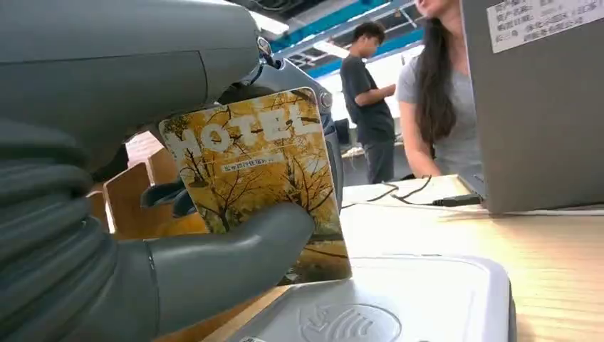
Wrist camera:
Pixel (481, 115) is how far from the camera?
0.218 m

